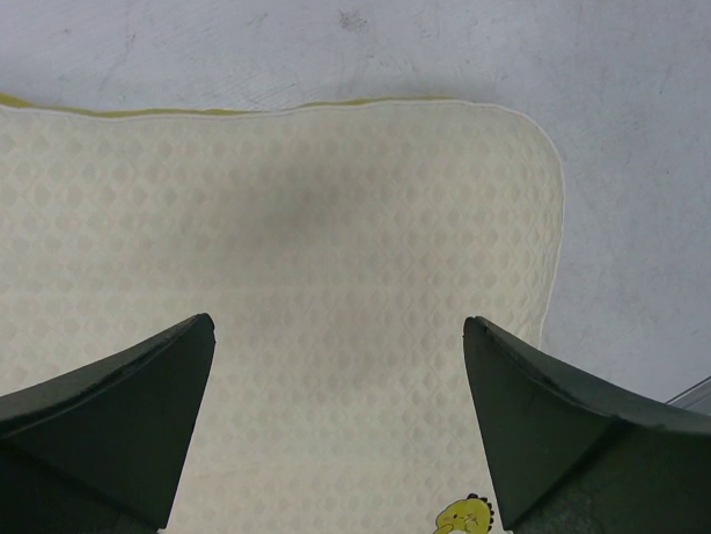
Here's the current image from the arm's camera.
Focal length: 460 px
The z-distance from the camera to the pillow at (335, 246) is 0.277m.
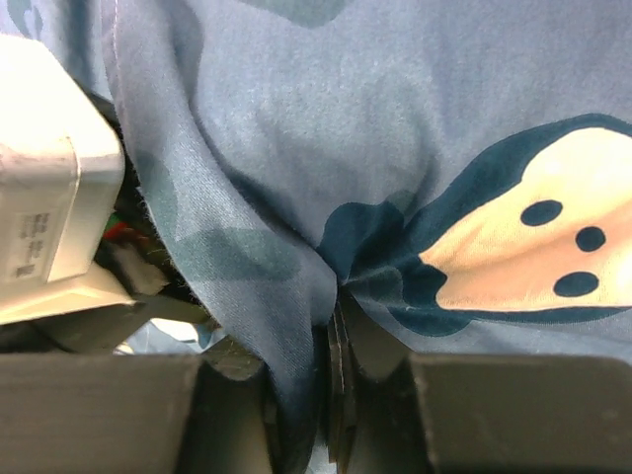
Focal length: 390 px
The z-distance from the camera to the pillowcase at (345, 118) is 0.092m.
